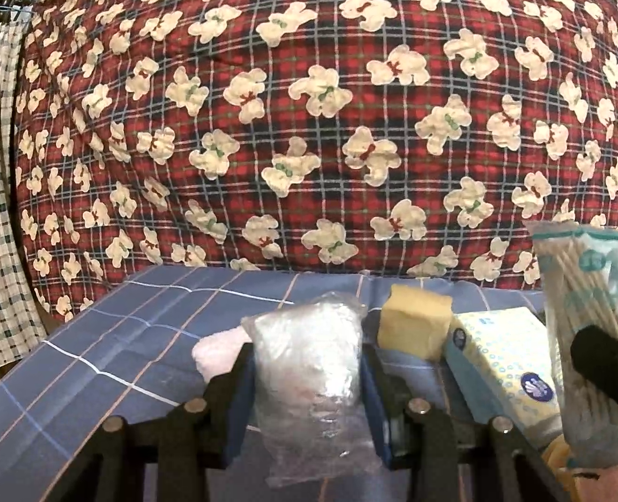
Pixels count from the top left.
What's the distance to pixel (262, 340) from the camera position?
0.109 meters.

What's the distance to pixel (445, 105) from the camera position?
0.299 meters.

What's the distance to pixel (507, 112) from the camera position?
0.283 meters.

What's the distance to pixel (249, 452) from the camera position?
0.155 meters.

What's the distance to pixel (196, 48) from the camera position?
0.314 meters.

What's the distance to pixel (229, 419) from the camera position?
0.070 meters.

